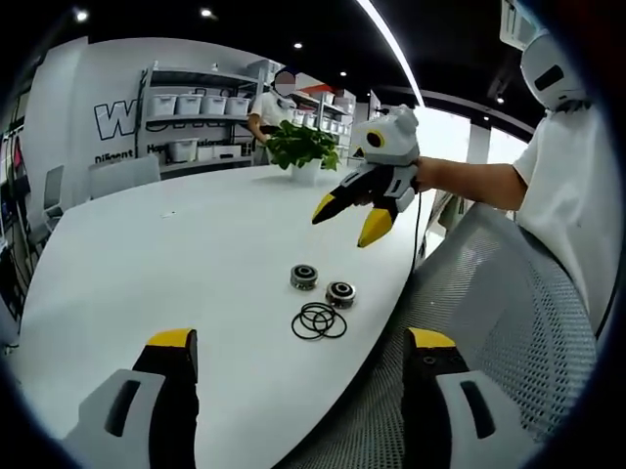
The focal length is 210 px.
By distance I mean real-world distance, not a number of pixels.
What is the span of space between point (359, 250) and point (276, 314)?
0.789 ft

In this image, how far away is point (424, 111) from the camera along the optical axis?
411.1 centimetres

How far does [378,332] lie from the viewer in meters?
0.234

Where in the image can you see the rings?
[320, 320]

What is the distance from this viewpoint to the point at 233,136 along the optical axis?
259.1cm

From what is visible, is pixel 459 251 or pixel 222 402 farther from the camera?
pixel 459 251

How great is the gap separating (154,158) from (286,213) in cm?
94.1

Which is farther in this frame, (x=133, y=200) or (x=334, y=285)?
(x=133, y=200)

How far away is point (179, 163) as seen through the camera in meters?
1.847

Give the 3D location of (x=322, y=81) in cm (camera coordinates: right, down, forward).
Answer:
(28.8, -349.5, 367.2)

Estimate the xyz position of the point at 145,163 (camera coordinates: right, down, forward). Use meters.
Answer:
(-0.919, -0.416, 0.836)

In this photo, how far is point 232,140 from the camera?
8.574 ft

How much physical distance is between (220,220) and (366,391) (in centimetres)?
48.8

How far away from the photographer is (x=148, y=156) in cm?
84.5

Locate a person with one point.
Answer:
(266, 107)

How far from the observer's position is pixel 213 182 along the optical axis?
2.918 ft

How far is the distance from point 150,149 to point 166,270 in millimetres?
2538

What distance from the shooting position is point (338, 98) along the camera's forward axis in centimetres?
379.1

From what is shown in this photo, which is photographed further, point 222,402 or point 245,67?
point 245,67
